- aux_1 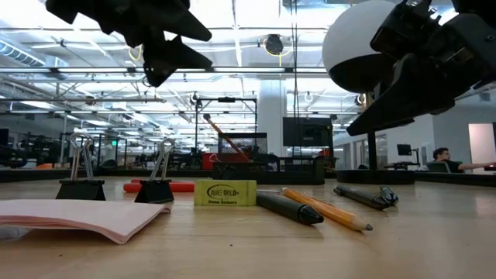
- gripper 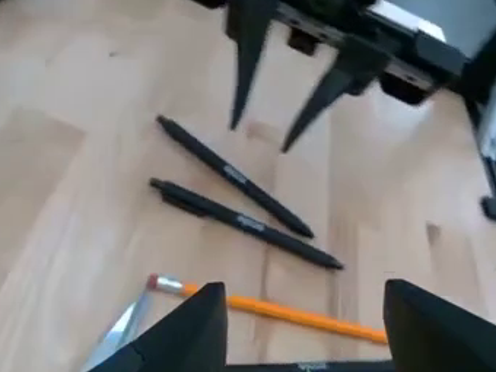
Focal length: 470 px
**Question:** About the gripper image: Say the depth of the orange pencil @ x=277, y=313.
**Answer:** 28.8 centimetres.

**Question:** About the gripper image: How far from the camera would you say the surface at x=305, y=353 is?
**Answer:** 28.2 centimetres.

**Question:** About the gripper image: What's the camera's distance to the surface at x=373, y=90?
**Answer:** 51.9 centimetres.

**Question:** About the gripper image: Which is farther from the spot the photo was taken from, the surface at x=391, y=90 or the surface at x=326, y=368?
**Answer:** The surface at x=391, y=90.

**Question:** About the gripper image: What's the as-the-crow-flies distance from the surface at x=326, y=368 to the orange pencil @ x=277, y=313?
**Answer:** 4.3 centimetres.

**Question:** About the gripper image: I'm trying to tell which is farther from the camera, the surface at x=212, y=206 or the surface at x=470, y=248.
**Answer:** The surface at x=470, y=248.

